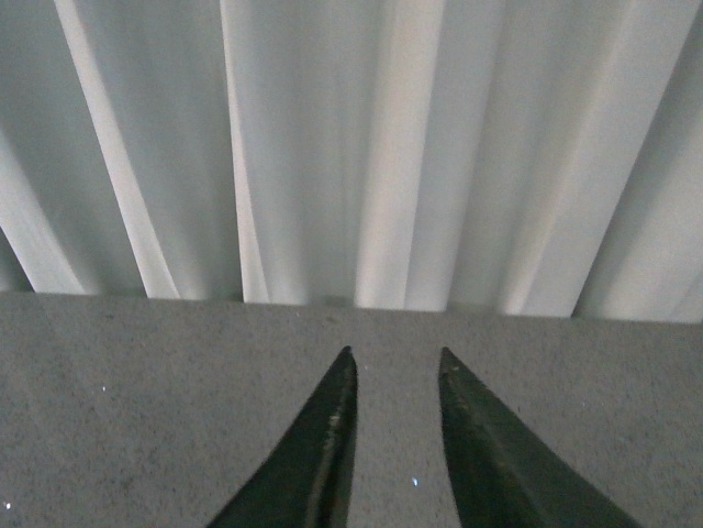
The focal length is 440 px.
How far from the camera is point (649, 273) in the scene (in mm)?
521

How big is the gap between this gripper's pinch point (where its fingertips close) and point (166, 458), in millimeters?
376

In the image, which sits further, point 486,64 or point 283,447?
point 486,64

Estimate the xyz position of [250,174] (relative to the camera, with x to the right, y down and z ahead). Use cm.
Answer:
(-10.5, -10.1, 46.1)

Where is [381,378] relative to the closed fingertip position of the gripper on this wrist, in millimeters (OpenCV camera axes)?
(25, 98, 381)

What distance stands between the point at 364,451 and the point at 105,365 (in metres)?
0.31

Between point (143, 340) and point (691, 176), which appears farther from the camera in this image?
point (143, 340)

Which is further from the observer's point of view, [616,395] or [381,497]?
[616,395]

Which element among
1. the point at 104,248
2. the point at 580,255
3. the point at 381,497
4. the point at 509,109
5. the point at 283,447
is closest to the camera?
the point at 283,447

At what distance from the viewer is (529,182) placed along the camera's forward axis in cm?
48.6

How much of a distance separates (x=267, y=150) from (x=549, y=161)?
297 mm

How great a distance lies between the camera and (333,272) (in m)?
0.59

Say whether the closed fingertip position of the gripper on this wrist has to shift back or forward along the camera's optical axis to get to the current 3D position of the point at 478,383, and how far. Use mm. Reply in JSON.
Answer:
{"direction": "back", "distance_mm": 18}

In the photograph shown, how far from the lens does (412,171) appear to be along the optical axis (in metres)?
0.46

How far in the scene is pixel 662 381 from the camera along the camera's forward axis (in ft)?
1.58

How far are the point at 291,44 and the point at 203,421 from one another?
374mm

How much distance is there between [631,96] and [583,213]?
125 mm

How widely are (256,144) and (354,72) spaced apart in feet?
0.40

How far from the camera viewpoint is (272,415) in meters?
0.44

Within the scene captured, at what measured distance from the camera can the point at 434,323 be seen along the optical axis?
22.17 inches

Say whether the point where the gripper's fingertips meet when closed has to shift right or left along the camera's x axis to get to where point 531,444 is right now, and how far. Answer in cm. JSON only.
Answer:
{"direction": "right", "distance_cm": 1.9}

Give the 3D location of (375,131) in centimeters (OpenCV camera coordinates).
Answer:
(2.5, -14.5, 45.7)

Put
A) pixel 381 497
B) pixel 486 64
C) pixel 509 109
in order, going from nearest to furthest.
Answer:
1. pixel 381 497
2. pixel 486 64
3. pixel 509 109

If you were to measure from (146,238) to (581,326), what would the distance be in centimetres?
55.4

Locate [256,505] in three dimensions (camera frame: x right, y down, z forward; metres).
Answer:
(-0.013, 0.031, 0.058)

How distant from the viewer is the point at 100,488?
37.1 cm

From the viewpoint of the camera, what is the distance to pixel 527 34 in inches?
15.66
